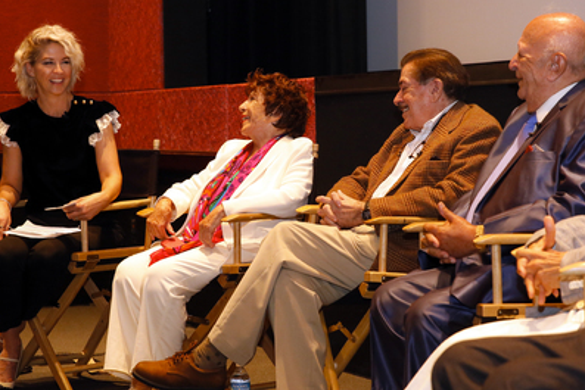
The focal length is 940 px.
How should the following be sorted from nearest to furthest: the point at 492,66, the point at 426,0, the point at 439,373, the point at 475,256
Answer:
the point at 439,373 < the point at 475,256 < the point at 492,66 < the point at 426,0

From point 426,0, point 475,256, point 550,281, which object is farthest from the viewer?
point 426,0

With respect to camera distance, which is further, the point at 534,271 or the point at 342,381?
the point at 342,381

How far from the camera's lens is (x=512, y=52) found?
5.15 m

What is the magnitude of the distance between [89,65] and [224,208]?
11.5 ft

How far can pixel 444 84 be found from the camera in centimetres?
339

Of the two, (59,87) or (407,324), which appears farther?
(59,87)

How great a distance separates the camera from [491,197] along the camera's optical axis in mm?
2928

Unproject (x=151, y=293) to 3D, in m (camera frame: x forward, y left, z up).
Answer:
(3.63, 0.54, -0.38)

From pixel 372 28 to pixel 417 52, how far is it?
104 inches

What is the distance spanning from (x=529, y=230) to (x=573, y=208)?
14cm

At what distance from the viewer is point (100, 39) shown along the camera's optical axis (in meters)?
6.87

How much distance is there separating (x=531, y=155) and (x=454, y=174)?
1.30 feet

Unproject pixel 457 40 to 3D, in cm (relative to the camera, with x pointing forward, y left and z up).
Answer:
(551, -97, 91)

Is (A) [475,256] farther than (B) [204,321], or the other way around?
(B) [204,321]

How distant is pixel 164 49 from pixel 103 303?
2.26m

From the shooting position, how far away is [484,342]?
1988mm

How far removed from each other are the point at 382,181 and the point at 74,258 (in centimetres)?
143

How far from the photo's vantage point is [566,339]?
1998 mm

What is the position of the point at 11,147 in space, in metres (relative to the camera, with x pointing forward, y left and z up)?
(4.49, 1.33, 0.22)

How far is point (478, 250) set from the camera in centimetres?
277

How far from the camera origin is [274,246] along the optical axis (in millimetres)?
3225

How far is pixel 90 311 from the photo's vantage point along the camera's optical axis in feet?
20.4
